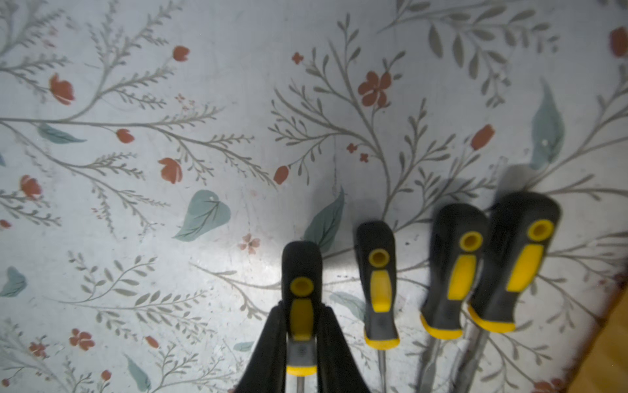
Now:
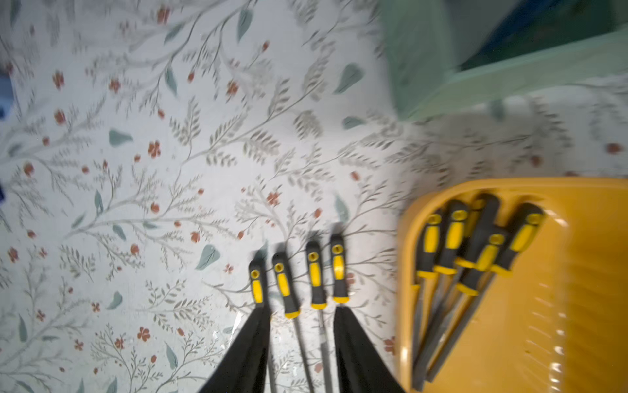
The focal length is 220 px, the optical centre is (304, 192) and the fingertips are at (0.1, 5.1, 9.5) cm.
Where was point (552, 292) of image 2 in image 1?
out of view
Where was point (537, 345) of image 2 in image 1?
out of view
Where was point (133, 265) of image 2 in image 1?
[36, 219]
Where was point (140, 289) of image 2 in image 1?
[60, 267]
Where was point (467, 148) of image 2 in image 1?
out of view
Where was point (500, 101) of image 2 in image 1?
out of view
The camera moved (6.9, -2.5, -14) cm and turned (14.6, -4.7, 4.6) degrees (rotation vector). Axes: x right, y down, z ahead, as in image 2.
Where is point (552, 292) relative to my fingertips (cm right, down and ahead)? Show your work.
Same point in image 1: out of view, so can't triangulate
Depth by eye ≈ 19.8 cm
Right of the camera ≈ 22.5 cm
Down from the camera ≈ 8.4 cm
From the fingertips = (right, down, depth) - fingertips = (22.5, 8.4, 19.8) - (0.1, 5.1, 9.5) = (22.4, 3.3, 10.3) cm
Between the fingers? no
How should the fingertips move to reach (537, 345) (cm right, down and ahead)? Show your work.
Same point in image 1: out of view, so can't triangulate
Depth by eye ≈ 20.2 cm
Right of the camera ≈ 21.5 cm
Down from the camera ≈ 13.1 cm
From the fingertips = (right, down, depth) - fingertips = (21.5, 13.1, 20.2) - (0.1, 5.1, 9.5) = (21.4, 8.0, 10.7) cm
Between the fingers? no
